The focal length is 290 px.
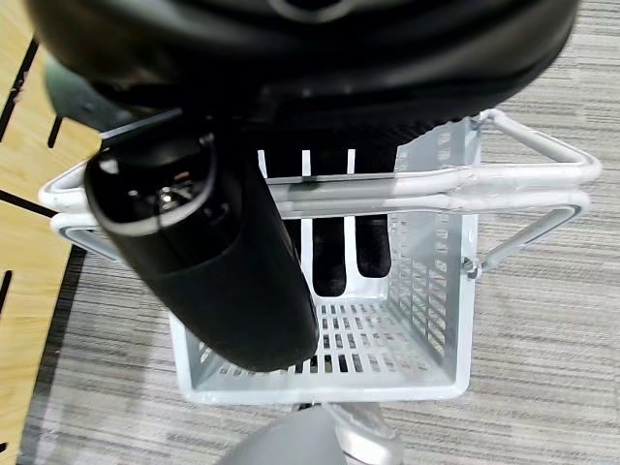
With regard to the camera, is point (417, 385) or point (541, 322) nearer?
point (417, 385)

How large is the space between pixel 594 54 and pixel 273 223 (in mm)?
1025

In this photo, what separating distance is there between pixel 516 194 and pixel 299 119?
0.090m

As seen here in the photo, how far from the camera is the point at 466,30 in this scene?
0.146 ft

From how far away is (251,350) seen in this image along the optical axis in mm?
83

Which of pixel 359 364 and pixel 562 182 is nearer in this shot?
pixel 562 182

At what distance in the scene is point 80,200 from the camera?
0.343ft

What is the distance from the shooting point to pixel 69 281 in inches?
27.46

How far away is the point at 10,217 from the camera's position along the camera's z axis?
479mm

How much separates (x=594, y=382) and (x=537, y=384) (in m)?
0.100

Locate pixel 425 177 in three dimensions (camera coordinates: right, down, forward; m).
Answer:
(0.041, -0.023, 0.101)

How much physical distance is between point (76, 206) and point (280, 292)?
89 millimetres

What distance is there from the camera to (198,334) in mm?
76

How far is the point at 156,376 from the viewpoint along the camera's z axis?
0.619m

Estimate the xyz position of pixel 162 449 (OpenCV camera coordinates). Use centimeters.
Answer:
(-29.3, 41.6, 58.1)

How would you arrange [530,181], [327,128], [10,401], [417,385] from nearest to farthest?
[327,128] < [530,181] < [417,385] < [10,401]

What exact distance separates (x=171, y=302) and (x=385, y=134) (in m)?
0.062

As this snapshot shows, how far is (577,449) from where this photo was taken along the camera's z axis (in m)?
0.491

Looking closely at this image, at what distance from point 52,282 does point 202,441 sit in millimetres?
428

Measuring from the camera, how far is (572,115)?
64.3cm

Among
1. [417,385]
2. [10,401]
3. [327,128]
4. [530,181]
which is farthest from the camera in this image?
[10,401]

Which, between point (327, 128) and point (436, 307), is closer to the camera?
point (327, 128)

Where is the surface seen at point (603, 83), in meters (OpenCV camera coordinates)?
(0.680, -0.366, 0.653)
